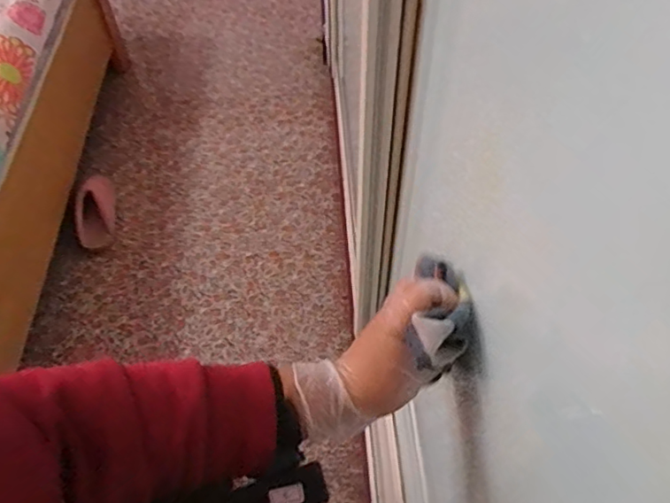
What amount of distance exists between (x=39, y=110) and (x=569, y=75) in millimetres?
1083

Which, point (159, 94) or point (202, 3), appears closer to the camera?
point (159, 94)

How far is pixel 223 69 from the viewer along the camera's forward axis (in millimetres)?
1821

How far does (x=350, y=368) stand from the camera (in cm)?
41.0

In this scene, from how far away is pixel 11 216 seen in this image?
1135 millimetres

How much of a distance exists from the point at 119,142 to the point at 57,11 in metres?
0.482

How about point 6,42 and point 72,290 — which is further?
point 72,290

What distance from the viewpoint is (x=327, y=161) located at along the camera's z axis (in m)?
1.553

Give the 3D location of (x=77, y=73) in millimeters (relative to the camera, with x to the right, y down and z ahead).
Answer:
(-666, -458, 1453)

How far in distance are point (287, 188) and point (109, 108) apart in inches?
24.00

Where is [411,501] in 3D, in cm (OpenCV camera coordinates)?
(12.4, 40.9, 92.0)

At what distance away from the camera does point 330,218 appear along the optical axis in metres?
1.468

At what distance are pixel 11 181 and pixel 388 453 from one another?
91.7cm

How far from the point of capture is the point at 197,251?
1.393m

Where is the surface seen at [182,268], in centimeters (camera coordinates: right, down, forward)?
(-36.7, 4.2, 135.6)

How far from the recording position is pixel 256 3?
201.4 cm

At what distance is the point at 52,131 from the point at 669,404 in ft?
4.350

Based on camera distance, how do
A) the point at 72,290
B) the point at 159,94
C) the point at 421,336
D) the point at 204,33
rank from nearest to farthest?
the point at 421,336, the point at 72,290, the point at 159,94, the point at 204,33

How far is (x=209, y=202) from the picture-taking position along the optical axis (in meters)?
1.490

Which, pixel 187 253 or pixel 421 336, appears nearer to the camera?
pixel 421 336

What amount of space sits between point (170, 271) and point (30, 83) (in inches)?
19.39

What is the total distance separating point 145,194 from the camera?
1.499 m

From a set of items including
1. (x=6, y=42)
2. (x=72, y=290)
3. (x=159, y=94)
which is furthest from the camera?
(x=159, y=94)
